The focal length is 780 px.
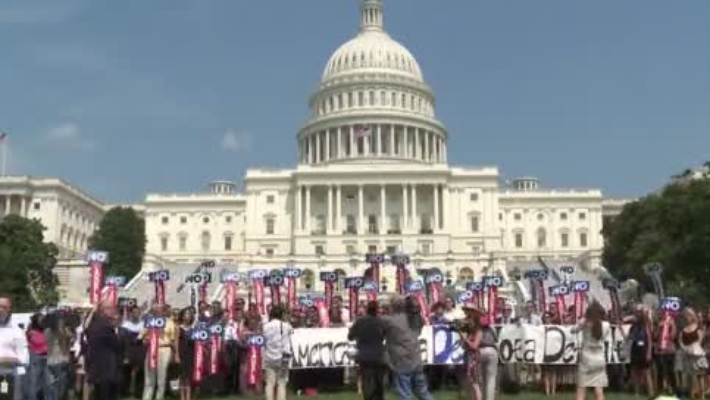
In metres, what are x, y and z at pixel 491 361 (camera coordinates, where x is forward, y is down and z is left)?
(12.48, 2.60, -2.21)

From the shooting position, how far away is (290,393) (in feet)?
49.0

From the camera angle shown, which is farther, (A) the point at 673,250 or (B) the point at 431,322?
(A) the point at 673,250

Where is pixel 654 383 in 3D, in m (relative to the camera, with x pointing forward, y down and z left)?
(13.91, 3.30, -5.41)

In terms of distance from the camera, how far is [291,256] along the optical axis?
76.2 metres

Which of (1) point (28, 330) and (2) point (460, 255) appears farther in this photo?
(2) point (460, 255)

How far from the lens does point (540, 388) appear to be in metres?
15.1

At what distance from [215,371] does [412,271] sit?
54.2 metres

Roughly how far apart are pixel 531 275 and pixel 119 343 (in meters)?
15.7

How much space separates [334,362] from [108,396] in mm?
5998

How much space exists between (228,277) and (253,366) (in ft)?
26.3

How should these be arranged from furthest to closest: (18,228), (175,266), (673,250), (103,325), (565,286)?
(175,266) → (18,228) → (673,250) → (565,286) → (103,325)

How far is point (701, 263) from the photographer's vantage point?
3451cm

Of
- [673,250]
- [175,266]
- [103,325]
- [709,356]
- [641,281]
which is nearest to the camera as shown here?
[103,325]

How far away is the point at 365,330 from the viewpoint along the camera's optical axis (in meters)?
10.9

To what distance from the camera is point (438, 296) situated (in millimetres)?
21940

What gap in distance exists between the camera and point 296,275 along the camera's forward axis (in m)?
22.9

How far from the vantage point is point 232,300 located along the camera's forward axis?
19.1m

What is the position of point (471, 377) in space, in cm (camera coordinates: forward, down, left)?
(1226, 281, -184)

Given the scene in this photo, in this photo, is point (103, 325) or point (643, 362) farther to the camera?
point (643, 362)

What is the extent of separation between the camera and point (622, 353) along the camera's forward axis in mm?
14767

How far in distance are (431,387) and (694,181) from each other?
25.2 meters

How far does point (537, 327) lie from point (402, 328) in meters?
4.92
